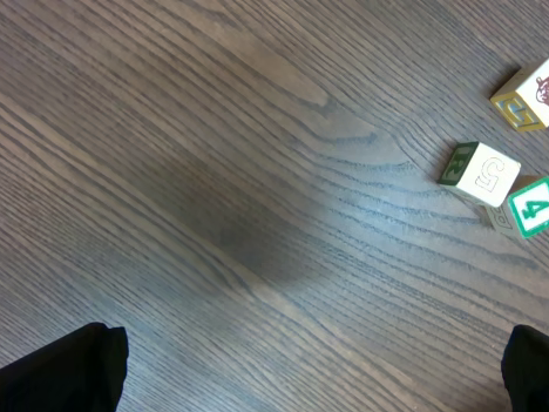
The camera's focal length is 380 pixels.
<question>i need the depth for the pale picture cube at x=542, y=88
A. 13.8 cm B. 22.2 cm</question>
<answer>B</answer>
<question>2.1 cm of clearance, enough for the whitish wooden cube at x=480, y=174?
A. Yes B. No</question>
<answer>B</answer>
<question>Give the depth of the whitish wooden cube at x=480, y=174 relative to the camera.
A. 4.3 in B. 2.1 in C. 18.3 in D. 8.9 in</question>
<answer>D</answer>
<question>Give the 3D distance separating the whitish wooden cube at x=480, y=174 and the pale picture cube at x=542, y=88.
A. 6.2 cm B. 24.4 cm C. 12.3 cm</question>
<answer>A</answer>
